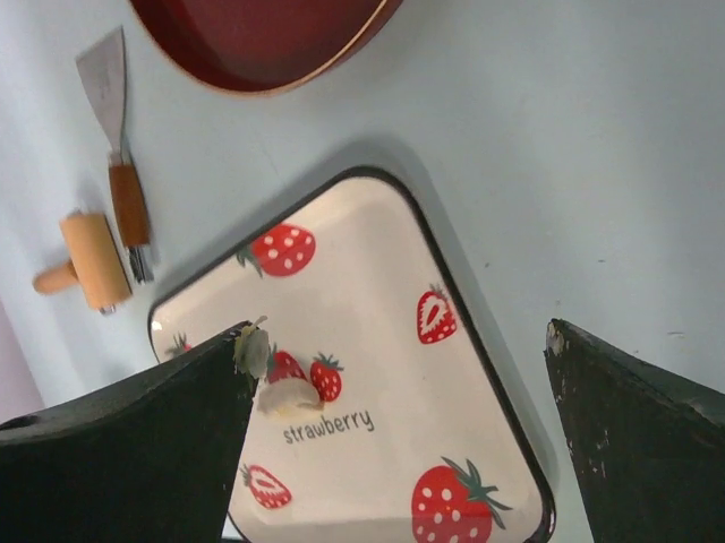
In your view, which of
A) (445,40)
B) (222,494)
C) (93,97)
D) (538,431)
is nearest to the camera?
(222,494)

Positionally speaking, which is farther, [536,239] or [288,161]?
[288,161]

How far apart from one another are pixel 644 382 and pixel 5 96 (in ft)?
2.43

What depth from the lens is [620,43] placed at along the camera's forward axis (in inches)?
8.33

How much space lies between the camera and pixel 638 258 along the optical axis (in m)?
0.23

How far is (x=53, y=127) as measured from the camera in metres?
0.56

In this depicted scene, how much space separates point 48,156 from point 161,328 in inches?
10.22

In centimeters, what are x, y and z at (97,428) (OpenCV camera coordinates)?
(-3.9, 2.3, 7.5)

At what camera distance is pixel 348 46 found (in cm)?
26.9

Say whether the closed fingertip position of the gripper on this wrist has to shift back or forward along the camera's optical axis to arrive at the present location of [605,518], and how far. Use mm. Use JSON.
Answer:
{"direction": "back", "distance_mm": 47}

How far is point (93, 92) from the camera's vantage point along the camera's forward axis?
0.49 meters

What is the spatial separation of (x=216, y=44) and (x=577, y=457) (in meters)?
0.36

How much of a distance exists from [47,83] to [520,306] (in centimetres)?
54.6

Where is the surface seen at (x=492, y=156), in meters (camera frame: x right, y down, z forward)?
(0.071, -0.063, 0.262)

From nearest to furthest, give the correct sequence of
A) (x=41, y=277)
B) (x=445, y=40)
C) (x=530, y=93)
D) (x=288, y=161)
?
(x=530, y=93) → (x=445, y=40) → (x=288, y=161) → (x=41, y=277)

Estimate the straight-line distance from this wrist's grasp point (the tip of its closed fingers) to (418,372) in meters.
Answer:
0.19

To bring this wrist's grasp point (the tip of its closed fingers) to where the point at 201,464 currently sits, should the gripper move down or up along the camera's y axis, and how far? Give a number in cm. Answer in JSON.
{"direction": "down", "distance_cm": 2.4}

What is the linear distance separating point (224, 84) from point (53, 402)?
0.65 m

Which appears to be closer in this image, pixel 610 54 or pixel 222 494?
pixel 222 494

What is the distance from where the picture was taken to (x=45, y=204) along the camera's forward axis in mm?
618

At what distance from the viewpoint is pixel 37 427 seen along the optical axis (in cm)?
7.6

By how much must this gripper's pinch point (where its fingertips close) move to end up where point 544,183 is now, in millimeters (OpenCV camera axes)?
(83, -64, 99)

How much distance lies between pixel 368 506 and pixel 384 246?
219mm

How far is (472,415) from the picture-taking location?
0.31 meters

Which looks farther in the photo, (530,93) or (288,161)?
(288,161)

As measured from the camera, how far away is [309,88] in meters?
0.33

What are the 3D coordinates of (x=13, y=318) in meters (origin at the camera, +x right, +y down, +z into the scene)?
(-0.533, 0.072, 0.787)
